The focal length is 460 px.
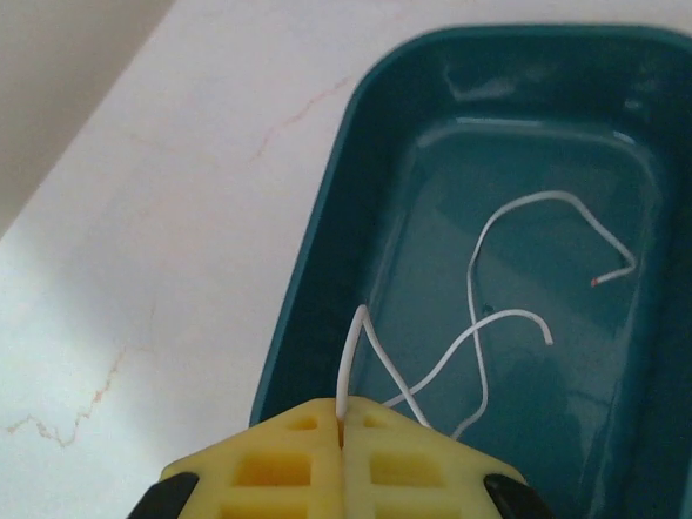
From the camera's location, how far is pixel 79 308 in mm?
352

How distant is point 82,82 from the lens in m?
0.448

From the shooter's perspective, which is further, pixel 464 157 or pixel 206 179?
pixel 206 179

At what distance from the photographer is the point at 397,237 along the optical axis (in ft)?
0.881

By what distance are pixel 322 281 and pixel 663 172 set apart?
0.171m

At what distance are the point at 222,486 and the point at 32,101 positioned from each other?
0.492 metres

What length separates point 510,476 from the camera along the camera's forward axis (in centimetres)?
6.4

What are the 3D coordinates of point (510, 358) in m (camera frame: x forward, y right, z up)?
(0.232, 0.082, -0.050)

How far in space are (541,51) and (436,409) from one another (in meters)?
0.179

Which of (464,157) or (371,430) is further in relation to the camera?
(464,157)

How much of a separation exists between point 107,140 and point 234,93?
0.421 feet

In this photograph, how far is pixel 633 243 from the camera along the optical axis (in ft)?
0.733

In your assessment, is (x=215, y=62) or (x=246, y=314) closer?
(x=246, y=314)

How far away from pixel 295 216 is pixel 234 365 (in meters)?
0.103

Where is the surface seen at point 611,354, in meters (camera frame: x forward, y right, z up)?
(0.216, 0.123, -0.044)

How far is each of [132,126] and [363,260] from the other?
0.824ft

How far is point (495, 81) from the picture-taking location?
0.775ft

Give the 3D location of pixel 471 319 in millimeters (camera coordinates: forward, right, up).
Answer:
(242, 66, -32)

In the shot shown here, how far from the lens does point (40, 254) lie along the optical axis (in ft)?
1.260

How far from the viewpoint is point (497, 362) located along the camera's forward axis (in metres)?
0.233

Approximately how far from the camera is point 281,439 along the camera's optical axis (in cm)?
7.3

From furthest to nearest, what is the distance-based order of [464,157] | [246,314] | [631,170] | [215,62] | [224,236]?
[215,62]
[224,236]
[246,314]
[464,157]
[631,170]

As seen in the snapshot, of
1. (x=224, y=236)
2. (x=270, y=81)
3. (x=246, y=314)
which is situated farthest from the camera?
(x=270, y=81)
